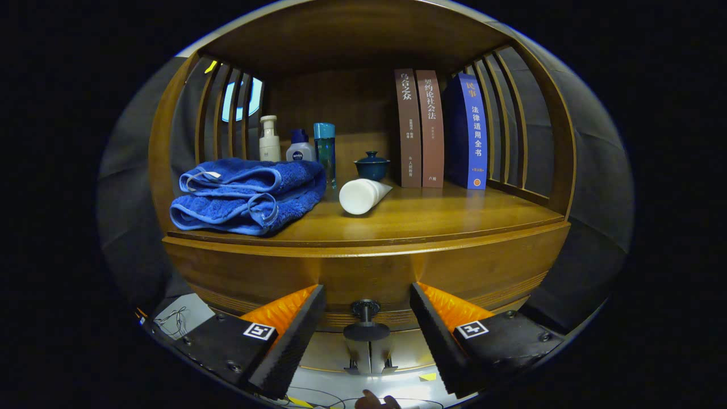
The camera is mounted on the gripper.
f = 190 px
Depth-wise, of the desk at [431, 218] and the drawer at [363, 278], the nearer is the drawer.
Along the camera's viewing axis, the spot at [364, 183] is 179 mm out.
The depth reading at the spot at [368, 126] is 423 mm.
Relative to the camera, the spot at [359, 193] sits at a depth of 180 mm.
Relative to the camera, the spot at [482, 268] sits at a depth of 131 mm.
